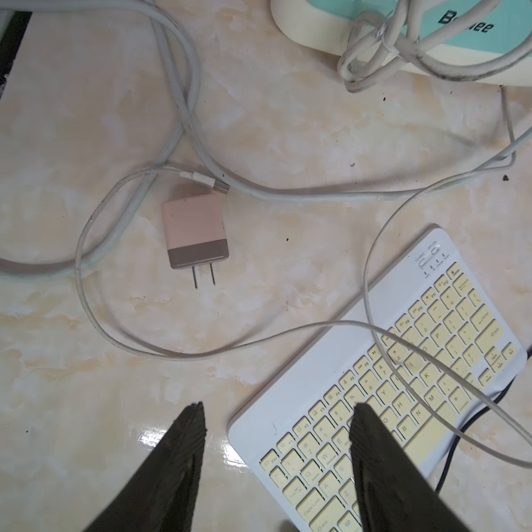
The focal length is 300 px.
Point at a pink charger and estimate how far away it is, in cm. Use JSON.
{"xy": [196, 230], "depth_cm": 20.6}
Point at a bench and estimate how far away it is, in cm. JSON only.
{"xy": [29, 369], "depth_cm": 20.8}
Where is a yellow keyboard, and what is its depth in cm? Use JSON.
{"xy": [374, 383], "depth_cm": 24.9}
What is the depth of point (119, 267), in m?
0.220
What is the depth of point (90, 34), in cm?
22.2
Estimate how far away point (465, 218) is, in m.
0.277
